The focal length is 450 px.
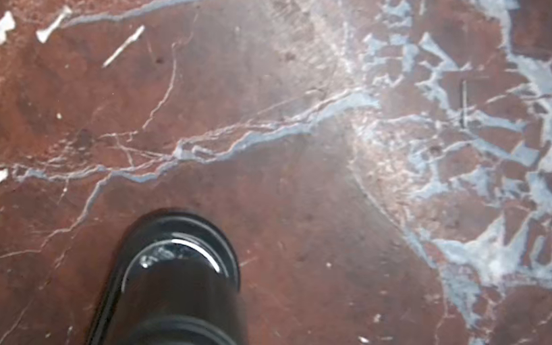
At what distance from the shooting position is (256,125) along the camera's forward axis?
137 millimetres

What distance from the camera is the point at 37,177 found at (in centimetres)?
12.0

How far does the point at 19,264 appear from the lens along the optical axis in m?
0.120

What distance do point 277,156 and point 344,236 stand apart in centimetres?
2.9

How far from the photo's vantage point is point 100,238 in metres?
0.127

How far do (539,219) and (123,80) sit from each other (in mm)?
125

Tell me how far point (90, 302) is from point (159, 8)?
84mm

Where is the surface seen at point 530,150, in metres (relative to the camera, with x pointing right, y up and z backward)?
(0.067, 0.006, -0.159)

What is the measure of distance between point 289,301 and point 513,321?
6.5 cm

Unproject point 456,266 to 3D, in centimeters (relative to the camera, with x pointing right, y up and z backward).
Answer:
(4.8, -2.6, -15.5)

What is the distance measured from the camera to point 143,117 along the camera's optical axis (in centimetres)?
12.8

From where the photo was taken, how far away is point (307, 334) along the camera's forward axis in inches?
5.71

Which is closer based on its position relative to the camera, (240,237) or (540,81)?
(240,237)

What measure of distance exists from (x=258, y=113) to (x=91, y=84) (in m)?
0.049

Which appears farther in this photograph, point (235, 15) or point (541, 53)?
point (541, 53)

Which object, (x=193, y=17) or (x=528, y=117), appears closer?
(x=193, y=17)

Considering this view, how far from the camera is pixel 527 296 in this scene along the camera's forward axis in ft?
0.529

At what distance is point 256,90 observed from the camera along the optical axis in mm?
136

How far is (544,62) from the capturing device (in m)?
0.158

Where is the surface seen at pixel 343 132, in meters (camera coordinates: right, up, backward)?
(0.017, 0.011, -0.144)
